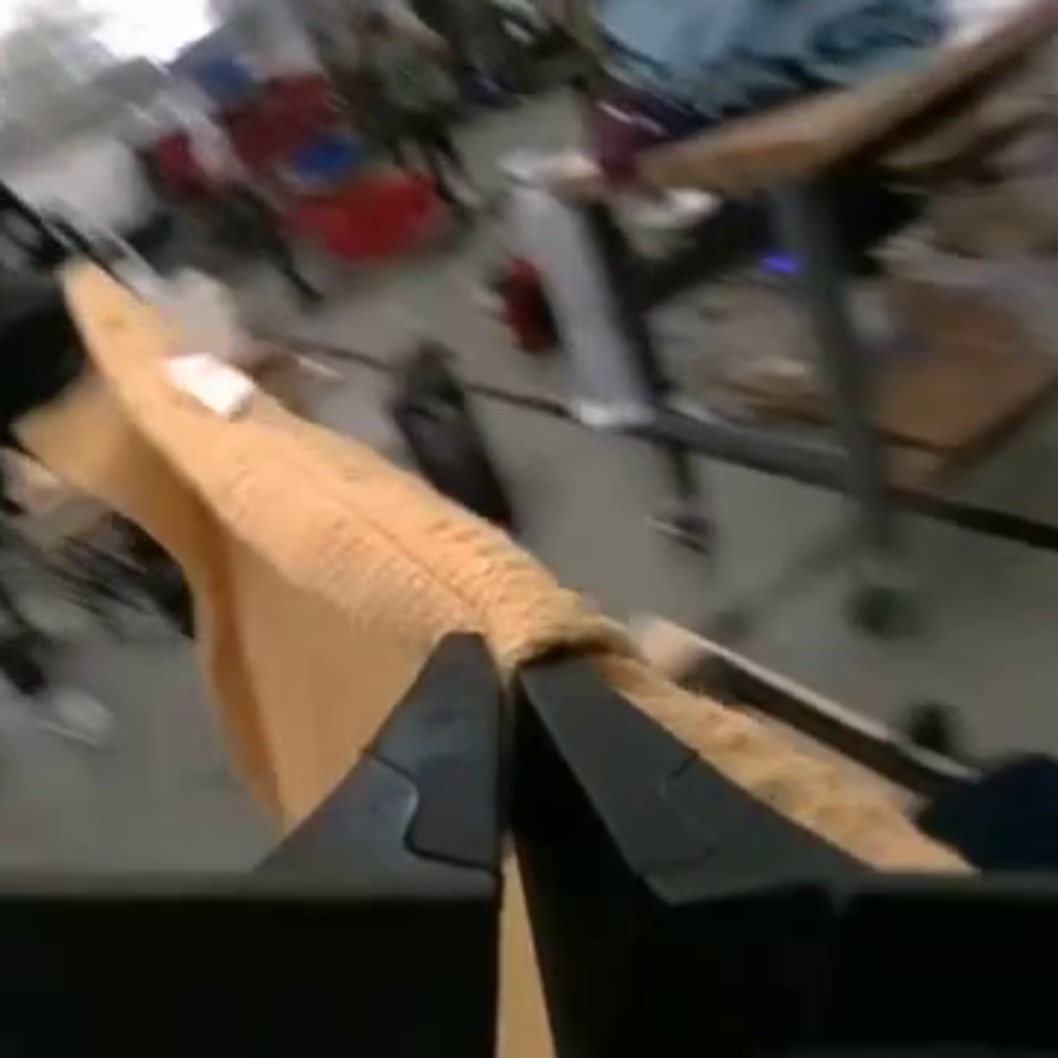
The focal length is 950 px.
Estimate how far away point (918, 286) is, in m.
2.031
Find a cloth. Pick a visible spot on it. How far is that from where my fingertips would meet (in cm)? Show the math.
Where the fingertips would meet: pixel (504, 690), depth ≈ 10.9 cm
Cloth: pixel (727, 57), depth ≈ 156.9 cm
Ahead = object depth - fingertip depth = 156.9 - 10.9 = 146.0 cm
Right of the fingertips ≈ 51.3 cm
Down from the fingertips ≈ -80.0 cm
Distance = √(ahead² + right² + down²) = √(146.0² + 51.3² + (-80.0)²) = 174.2 cm
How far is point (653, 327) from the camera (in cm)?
217.6
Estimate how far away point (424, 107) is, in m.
4.770
